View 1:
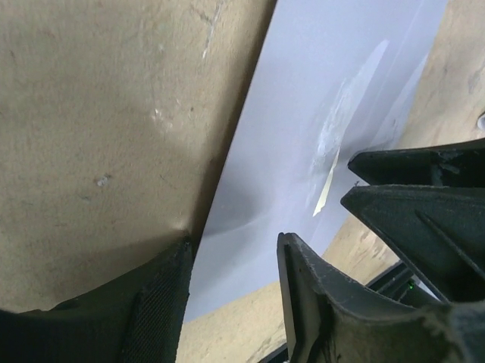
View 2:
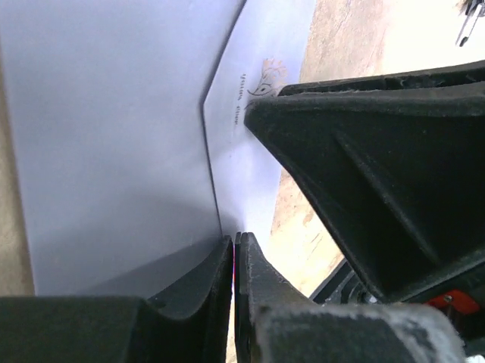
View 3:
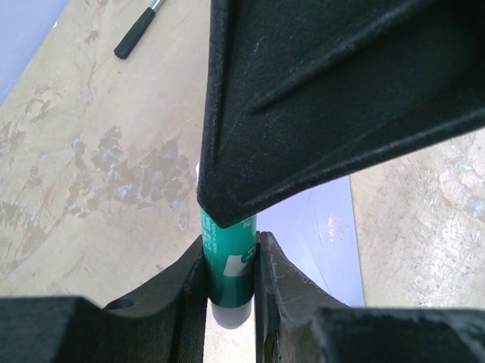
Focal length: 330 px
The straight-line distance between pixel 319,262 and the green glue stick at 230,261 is 264 mm.
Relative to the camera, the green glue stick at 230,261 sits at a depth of 113 mm.
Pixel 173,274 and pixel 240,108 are 53 mm apart.
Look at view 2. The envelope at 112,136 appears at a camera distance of 89 mm.
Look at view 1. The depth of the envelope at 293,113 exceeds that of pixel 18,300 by 38 mm.
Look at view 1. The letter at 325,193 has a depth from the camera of 207 mm.
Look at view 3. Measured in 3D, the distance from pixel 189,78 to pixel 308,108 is 393 mm.
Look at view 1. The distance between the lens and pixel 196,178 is 134 mm.
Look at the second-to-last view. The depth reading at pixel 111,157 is 91 mm.
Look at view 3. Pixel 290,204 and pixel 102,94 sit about 297 mm from each other.
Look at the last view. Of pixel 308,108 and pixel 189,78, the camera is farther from pixel 189,78.
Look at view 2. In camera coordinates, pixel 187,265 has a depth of 134 mm.
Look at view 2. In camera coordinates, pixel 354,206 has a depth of 104 mm.
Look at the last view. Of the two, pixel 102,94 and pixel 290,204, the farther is pixel 102,94.
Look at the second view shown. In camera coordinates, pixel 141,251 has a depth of 112 mm.
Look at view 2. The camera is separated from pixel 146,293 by 122 mm.
